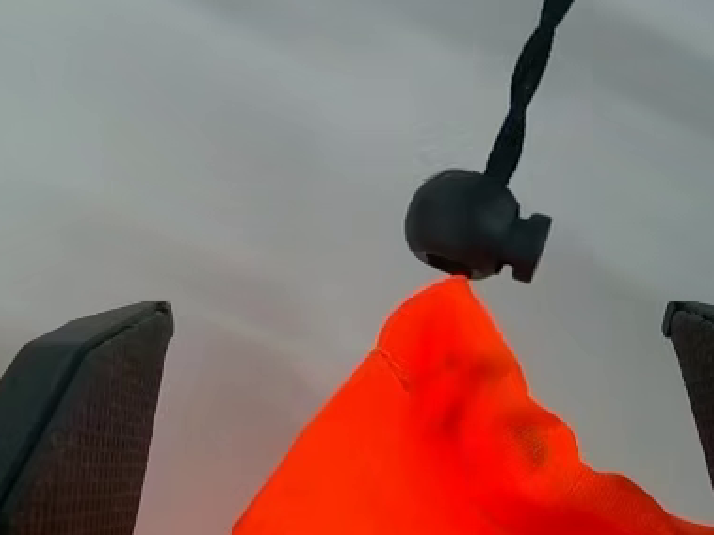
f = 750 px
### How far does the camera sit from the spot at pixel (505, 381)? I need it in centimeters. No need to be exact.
15 centimeters

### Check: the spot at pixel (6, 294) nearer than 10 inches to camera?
yes

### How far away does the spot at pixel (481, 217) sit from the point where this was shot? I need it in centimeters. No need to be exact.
11 centimeters

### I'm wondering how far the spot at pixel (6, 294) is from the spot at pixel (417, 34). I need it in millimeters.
192 millimeters

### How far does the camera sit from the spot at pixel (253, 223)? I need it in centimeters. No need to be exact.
19 centimeters

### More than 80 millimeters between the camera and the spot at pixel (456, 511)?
yes

